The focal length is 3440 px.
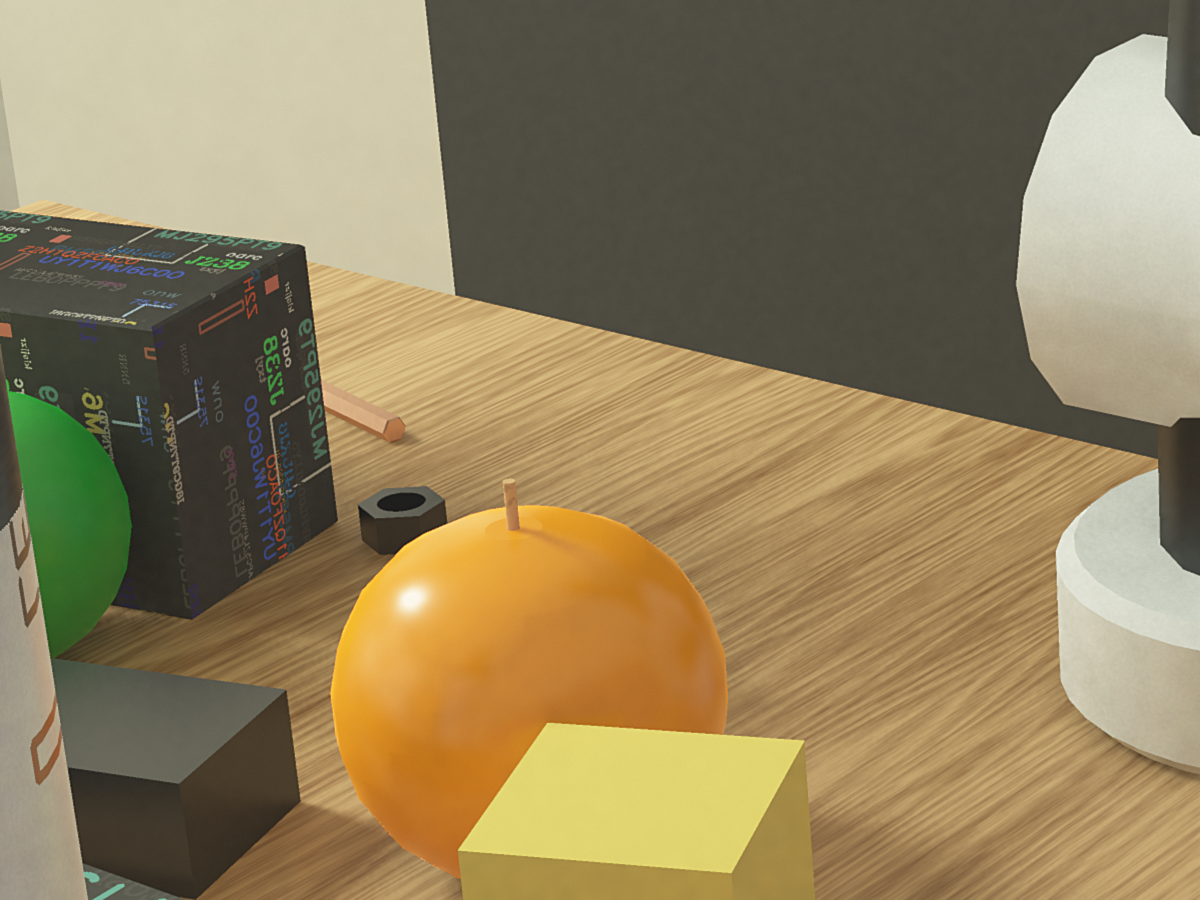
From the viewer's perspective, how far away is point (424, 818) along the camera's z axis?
0.670 m

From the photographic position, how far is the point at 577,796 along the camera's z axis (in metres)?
0.624

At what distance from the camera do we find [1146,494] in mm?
769

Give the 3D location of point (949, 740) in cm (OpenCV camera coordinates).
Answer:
(7.5, 6.3, 74.3)

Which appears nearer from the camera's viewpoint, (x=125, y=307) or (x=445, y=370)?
(x=125, y=307)

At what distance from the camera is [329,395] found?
95.2cm

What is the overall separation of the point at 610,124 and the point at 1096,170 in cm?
56.1

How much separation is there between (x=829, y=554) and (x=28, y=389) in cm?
19.9

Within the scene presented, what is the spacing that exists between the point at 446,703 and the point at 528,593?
2.7 centimetres

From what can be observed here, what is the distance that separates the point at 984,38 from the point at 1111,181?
430 millimetres

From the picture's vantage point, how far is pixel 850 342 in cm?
121.0

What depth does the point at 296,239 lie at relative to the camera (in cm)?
321.6

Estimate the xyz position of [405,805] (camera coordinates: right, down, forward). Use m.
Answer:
(-0.038, 0.069, 0.670)

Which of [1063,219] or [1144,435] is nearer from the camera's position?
[1063,219]

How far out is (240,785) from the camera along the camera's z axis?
2.352 feet

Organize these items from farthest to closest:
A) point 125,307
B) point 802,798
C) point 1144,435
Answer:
point 1144,435
point 125,307
point 802,798

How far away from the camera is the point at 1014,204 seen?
114.0 centimetres

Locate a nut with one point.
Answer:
(400, 517)
